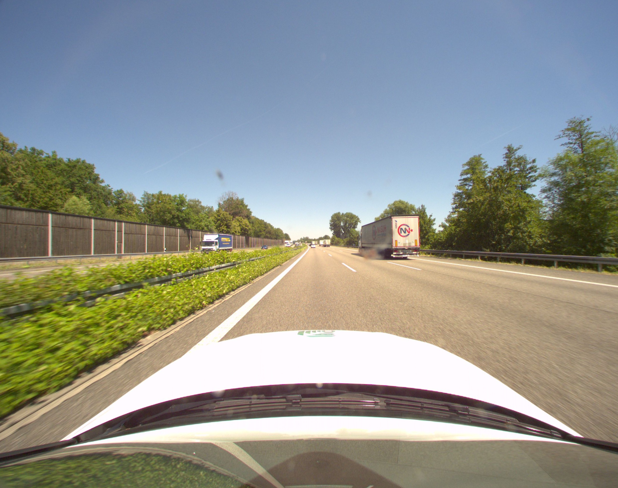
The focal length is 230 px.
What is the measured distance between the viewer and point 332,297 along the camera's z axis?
21.7ft

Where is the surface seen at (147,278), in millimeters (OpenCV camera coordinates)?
(-4076, 873, 5703)

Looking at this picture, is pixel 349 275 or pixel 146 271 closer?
pixel 146 271

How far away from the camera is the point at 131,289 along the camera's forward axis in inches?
207

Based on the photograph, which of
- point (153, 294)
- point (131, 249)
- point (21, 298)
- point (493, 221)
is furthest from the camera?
point (131, 249)

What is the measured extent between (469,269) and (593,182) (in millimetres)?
9792

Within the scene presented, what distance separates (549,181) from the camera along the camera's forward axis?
16684 millimetres

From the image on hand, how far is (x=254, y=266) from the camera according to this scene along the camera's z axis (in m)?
12.6

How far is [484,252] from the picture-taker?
59.6ft

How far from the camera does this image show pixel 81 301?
3.96m

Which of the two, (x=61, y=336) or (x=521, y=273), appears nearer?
(x=61, y=336)

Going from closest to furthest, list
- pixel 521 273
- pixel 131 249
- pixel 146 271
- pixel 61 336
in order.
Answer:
pixel 61 336 → pixel 146 271 → pixel 521 273 → pixel 131 249

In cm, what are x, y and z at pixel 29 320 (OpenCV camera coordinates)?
(-397, 107, 324)

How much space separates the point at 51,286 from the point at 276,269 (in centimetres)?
1141

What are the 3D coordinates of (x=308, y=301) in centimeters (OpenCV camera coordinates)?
(-14, 156, 625)

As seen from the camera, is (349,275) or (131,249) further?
(131,249)

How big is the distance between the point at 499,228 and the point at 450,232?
772 centimetres

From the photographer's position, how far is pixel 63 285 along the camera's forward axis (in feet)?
12.9

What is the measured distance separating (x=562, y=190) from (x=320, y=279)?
19.0 m

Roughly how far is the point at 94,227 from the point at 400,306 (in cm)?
3332

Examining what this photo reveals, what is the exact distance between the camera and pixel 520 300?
19.2ft

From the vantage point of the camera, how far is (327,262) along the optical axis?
19257 mm

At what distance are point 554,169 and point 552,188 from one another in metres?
1.31
